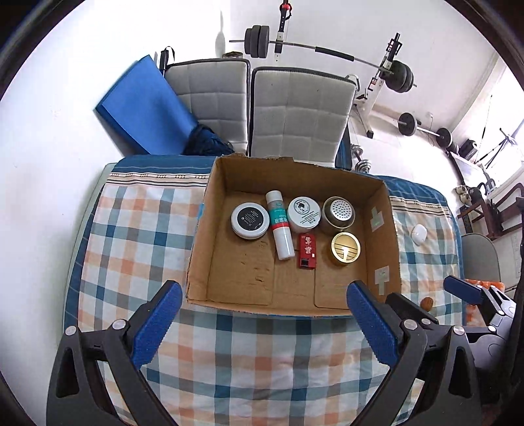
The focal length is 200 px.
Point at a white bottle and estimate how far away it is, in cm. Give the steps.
Location: (273, 197)
Opposite edges: (271, 191), (287, 258)
Span in pixels = sqrt((287 - 271)**2 + (258 - 191)**2) = 69 px
Physical span ~ 14.0 cm
Distance from the camera = focal length * physical span / span in pixels = 200 * 14.0 / 69 = 40.6 cm
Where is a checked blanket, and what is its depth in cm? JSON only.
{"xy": [221, 367], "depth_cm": 29.7}
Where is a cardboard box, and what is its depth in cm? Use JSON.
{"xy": [233, 272], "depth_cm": 37.2}
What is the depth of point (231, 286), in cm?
36.1
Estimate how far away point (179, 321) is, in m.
0.33
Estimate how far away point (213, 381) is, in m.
0.28
